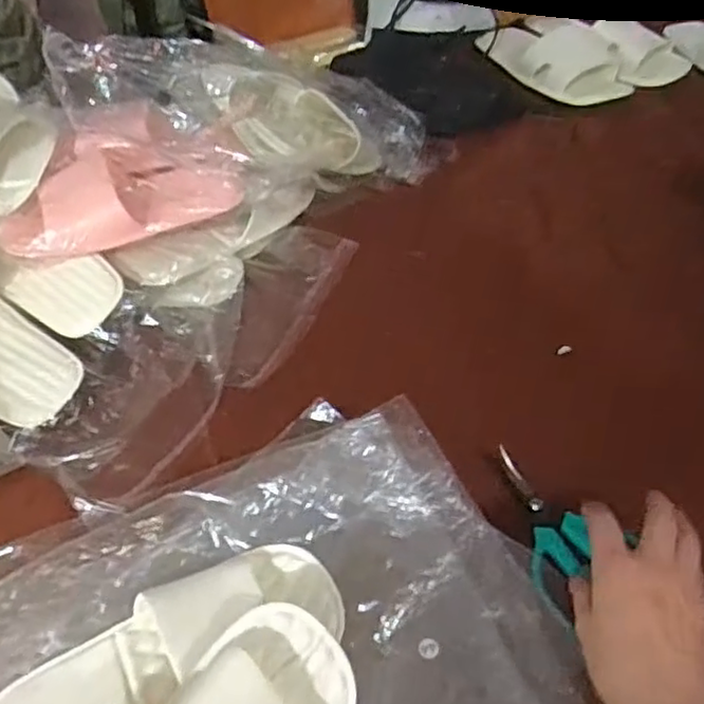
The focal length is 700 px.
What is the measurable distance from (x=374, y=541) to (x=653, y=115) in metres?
0.73

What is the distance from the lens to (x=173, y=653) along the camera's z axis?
418 mm

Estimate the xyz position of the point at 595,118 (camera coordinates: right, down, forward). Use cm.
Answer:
(32.5, -31.1, 93.1)

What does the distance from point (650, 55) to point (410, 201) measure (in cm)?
47.6

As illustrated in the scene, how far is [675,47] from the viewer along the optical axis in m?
1.04

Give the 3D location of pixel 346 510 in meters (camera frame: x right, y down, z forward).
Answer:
(-0.004, 0.117, 0.515)

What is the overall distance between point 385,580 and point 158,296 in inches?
14.13

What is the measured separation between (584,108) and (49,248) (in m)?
0.71

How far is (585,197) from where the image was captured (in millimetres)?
812

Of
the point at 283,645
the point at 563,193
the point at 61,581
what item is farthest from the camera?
the point at 563,193

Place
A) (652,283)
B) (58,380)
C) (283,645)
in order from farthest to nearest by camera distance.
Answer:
(652,283), (58,380), (283,645)

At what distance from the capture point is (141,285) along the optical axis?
0.66 meters

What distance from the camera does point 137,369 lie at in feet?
2.09

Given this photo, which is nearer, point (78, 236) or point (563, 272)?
point (78, 236)

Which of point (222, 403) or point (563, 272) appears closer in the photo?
point (222, 403)

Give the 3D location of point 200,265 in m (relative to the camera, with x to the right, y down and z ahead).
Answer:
(-0.151, -0.086, 0.694)

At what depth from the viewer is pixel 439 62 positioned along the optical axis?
100.4cm

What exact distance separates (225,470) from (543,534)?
0.25m

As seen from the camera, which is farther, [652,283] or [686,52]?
[686,52]

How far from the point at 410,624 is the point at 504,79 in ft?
2.62

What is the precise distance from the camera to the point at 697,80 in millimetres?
984

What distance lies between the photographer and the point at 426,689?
0.43 meters

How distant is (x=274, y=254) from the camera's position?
755 millimetres
